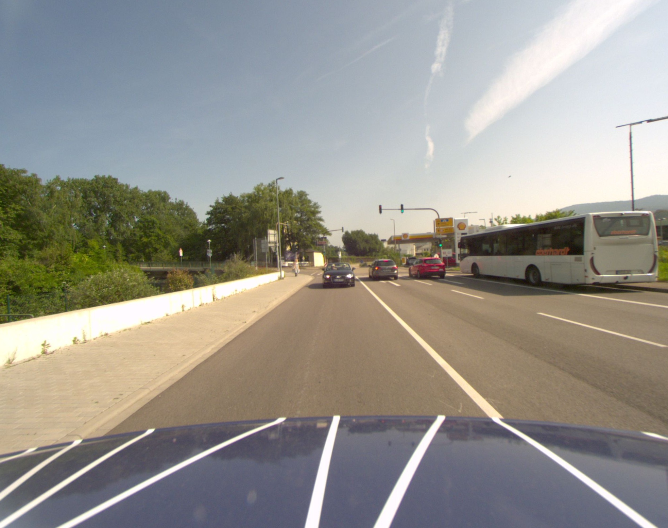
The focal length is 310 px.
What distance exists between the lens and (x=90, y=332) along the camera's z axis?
632 centimetres

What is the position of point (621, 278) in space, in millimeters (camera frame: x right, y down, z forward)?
(10401, 515, 11076)

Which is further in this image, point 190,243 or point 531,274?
point 190,243

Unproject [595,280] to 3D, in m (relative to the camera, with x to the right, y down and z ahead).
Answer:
(9.37, 0.58, 11.01)

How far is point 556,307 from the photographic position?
9356mm

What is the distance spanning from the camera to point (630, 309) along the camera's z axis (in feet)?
28.6

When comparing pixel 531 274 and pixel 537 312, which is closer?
pixel 537 312

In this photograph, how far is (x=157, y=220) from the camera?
76.9m

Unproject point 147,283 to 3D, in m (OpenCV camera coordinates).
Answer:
(-5.90, 0.62, 9.84)

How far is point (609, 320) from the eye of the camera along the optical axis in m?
7.33

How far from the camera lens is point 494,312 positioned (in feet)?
28.7

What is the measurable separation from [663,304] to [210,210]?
66.3m

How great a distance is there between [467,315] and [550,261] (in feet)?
24.3

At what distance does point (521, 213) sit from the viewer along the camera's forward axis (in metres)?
39.6

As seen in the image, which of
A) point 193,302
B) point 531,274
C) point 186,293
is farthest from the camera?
point 531,274

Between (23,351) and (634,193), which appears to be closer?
(23,351)

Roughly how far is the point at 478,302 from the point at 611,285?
498 centimetres

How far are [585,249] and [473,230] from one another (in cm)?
2587

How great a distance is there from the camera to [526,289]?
45.8ft

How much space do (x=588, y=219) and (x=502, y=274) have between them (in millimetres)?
6241

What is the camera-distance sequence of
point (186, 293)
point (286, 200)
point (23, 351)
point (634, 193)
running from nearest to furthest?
point (23, 351) → point (186, 293) → point (634, 193) → point (286, 200)

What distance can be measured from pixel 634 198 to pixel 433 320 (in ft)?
79.0

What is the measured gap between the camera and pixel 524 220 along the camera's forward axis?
38.6 m
